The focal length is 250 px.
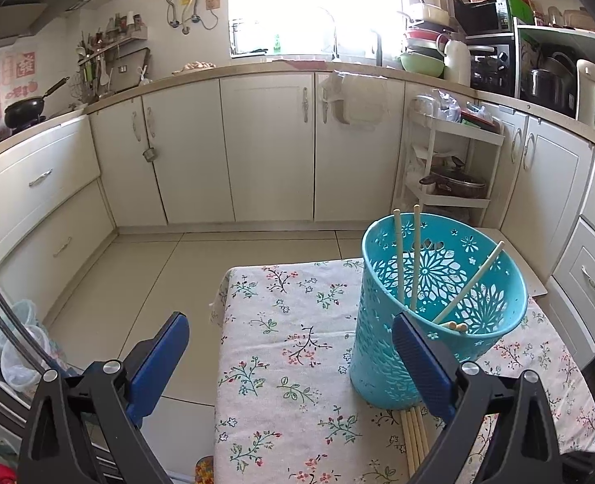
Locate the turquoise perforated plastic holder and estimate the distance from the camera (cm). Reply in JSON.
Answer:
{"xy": [435, 305], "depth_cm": 22.5}

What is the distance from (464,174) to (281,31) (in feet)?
4.113

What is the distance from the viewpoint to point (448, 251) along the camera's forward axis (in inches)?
8.04

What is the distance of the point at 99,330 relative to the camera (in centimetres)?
70.4

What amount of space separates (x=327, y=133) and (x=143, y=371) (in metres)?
1.009

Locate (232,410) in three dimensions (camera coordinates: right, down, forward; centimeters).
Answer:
(-6.2, 16.4, 20.0)

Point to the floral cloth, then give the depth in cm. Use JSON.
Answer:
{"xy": [291, 346], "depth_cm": 26.8}

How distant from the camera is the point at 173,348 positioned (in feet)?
0.292

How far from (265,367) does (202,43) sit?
164.2 centimetres

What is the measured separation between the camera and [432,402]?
0.214 ft

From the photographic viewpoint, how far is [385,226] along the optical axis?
19.5 centimetres

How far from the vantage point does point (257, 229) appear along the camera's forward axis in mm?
1212

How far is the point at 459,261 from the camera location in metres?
0.199

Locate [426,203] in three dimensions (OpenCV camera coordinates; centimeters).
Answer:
(47.6, -14.1, 83.9)

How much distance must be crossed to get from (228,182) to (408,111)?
827mm

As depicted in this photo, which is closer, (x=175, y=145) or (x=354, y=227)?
(x=175, y=145)

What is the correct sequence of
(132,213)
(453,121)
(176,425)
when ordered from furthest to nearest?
(132,213)
(453,121)
(176,425)

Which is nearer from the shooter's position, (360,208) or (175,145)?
(175,145)

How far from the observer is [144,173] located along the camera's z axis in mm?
1004
